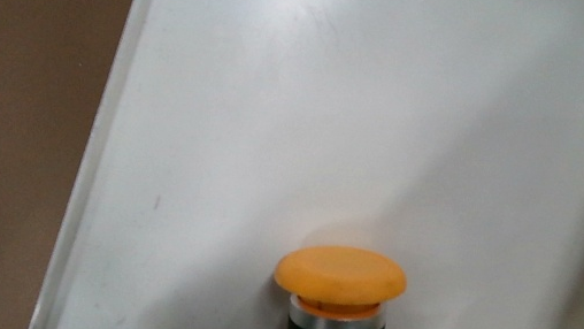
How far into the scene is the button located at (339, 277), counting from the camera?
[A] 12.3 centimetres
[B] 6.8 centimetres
A
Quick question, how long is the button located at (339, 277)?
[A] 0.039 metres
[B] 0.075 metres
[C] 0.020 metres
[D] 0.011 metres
A
